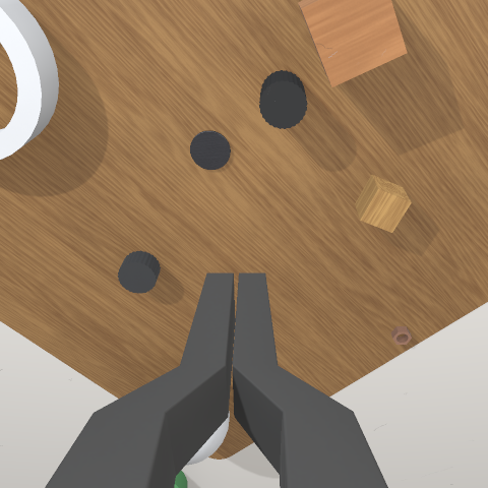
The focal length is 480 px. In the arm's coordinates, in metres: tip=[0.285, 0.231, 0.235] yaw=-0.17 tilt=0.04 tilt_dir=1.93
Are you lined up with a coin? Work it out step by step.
Coin: at (209, 149)
Where the gripper would land: (260, 90)
Offset right in the image ≈ -0.030 m
Offset up in the image ≈ -0.036 m
Image right, in the arm's axes = (cos(yaw), sin(yaw)) = (cos(-0.17), sin(-0.17)) = (0.986, -0.169)
Image up, in the arm's axes = (-sin(yaw), cos(yaw)) = (0.169, 0.986)
Move = offset right × image right + offset up × image up = -0.030 × (0.986, -0.169) + (-0.036) × (0.169, 0.986) = (-0.036, -0.030) m
Goal = tip + move = (0.285, 0.231) + (-0.036, -0.030) = (0.249, 0.201) m
Distance to move = √((-0.036)² + (-0.030)²) = 0.047 m
Lined up (within 0.02 m)? 0.047 ≥ 0.02, so no
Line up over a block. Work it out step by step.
Block: at (353, 36)
Where the gripper would land: (260, 90)
Offset right in the image ≈ 0.046 m
Offset up in the image ≈ 0.035 m
Image right, in the arm's axes = (cos(yaw), sin(yaw)) = (cos(-0.17), sin(-0.17)) = (0.986, -0.169)
Image up, in the arm's axes = (-sin(yaw), cos(yaw)) = (0.169, 0.986)
Move = offset right × image right + offset up × image up = 0.046 × (0.986, -0.169) + 0.035 × (0.169, 0.986) = (0.051, 0.027) m
Goal = tip + move = (0.285, 0.231) + (0.051, 0.027) = (0.336, 0.258) m
Distance to move = √(0.051² + 0.027²) = 0.058 m
Lined up before the move (within 0.02 m)? 0.058 ≥ 0.02, so no
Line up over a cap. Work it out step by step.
Cap: at (283, 100)
Where the gripper would land: (260, 90)
Offset right in the image ≈ 0.013 m
Offset up in the image ≈ 0.001 m
Image right, in the arm's axes = (cos(yaw), sin(yaw)) = (cos(-0.17), sin(-0.17)) = (0.986, -0.169)
Image up, in the arm's axes = (-sin(yaw), cos(yaw)) = (0.169, 0.986)
Move = offset right × image right + offset up × image up = 0.013 × (0.986, -0.169) + 0.001 × (0.169, 0.986) = (0.013, -0.001) m
Goal = tip + move = (0.285, 0.231) + (0.013, -0.001) = (0.298, 0.230) m
Distance to move = √(0.013² + (-0.001)²) = 0.013 m
Lined up before the move (within 0.02 m)? 0.013 < 0.02, so yes
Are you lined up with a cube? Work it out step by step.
Cube: at (382, 203)
Where the gripper would land: (260, 90)
Offset right in the image ≈ 0.076 m
Offset up in the image ≈ -0.061 m
Image right, in the arm's axes = (cos(yaw), sin(yaw)) = (cos(-0.17), sin(-0.17)) = (0.986, -0.169)
Image up, in the arm's axes = (-sin(yaw), cos(yaw)) = (0.169, 0.986)
Move = offset right × image right + offset up × image up = 0.076 × (0.986, -0.169) + (-0.061) × (0.169, 0.986) = (0.065, -0.073) m
Goal = tip + move = (0.285, 0.231) + (0.065, -0.073) = (0.350, 0.158) m
Distance to move = √(0.065² + (-0.073)²) = 0.098 m
Lined up (within 0.02 m)? 0.098 ≥ 0.02, so no
